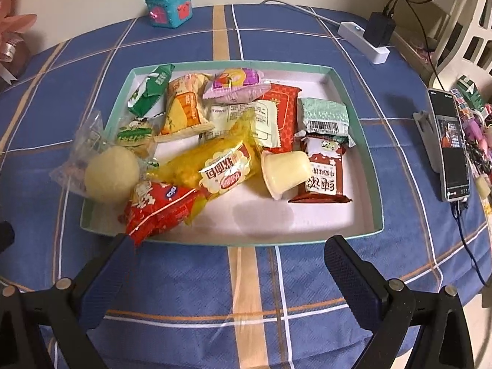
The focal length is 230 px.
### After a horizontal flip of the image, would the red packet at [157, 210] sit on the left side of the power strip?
No

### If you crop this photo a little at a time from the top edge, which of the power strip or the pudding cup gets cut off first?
The power strip

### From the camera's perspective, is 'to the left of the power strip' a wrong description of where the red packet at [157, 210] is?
No

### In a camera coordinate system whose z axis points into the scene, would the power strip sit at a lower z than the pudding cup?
No

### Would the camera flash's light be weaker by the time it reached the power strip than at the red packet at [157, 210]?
Yes

